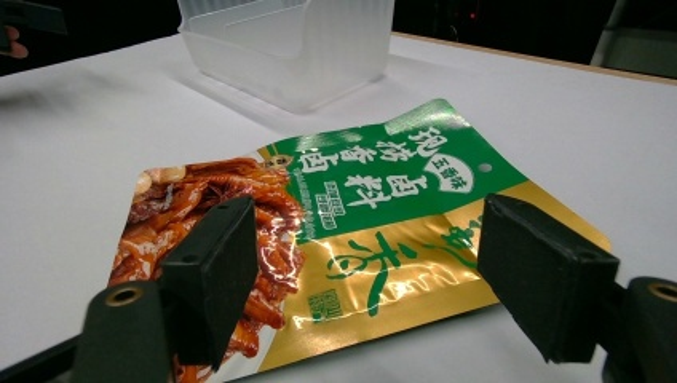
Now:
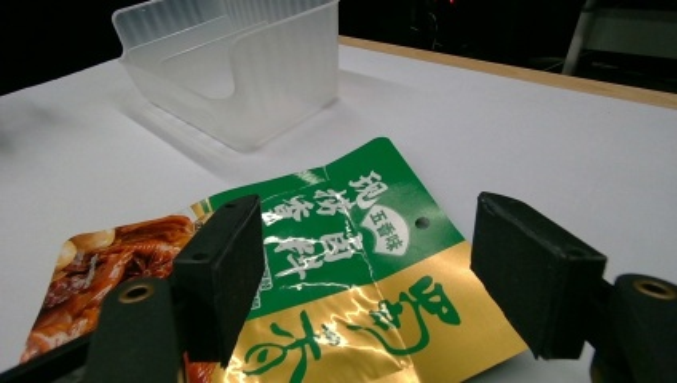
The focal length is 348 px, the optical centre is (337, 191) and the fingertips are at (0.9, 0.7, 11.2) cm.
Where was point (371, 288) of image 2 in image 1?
[440, 218]
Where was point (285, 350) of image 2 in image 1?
[365, 260]
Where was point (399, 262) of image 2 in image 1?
[465, 198]
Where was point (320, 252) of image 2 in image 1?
[387, 189]
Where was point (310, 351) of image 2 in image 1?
[390, 262]
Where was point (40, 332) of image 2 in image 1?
[129, 240]
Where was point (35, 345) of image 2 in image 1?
[126, 250]
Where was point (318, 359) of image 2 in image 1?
[398, 269]
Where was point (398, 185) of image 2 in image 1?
[458, 138]
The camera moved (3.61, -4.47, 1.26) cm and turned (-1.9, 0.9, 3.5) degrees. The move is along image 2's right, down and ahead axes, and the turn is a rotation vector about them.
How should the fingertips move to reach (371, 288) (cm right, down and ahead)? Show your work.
In image 1: (440, 218)
Lens distortion: small
With the camera's turn undone = (440, 218) rotated by (1.9, -0.9, -3.5) degrees = (435, 200)
Parallax in y = 200 - 288 = -88 px
Pixels from centre = 200 - 191 = 9 px
Depth = (focal length · move down - pixels from centre · move ahead) / parallax = (348 · (-4.47) - 9 · 1.26) / (-88) = (-1555.56 - 11.34) / (-88) = -1566.9 / (-88) = 17.8 cm
Right of the camera = (x - centre x) · depth / focal length = (371 - 337) · 17.8 / 348 = 1.7 cm
Down from the camera = (y - centre y) · depth / focal length = (288 - 191) · 17.8 / 348 = 5.0 cm
Offset = (right, down, depth) - fingertips = (1.7, 5.0, 17.8) - (0.9, 0.7, 11.2) = (0.8, 4.3, 6.6) cm
Is that point where the fingertips would close? no
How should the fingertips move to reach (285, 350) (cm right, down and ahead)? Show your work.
In image 1: (365, 260)
Lens distortion: small
With the camera's turn undone = (365, 260) rotated by (1.9, -0.9, -3.5) degrees = (363, 246)
Parallax in y = 246 - 350 = -104 px
Pixels from centre = 246 - 191 = 55 px
Depth = (focal length · move down - pixels from centre · move ahead) / parallax = (348 · (-4.47) - 55 · 1.26) / (-104) = (-1555.56 - 69.3) / (-104) = -1624.86 / (-104) = 15.6 cm
Right of the camera = (x - centre x) · depth / focal length = (285 - 337) · 15.6 / 348 = -2.3 cm
Down from the camera = (y - centre y) · depth / focal length = (350 - 191) · 15.6 / 348 = 7.1 cm
Offset = (right, down, depth) - fingertips = (-2.3, 7.1, 15.6) - (0.9, 0.7, 11.2) = (-3.2, 6.4, 4.4) cm
Is that point where the fingertips would close? no
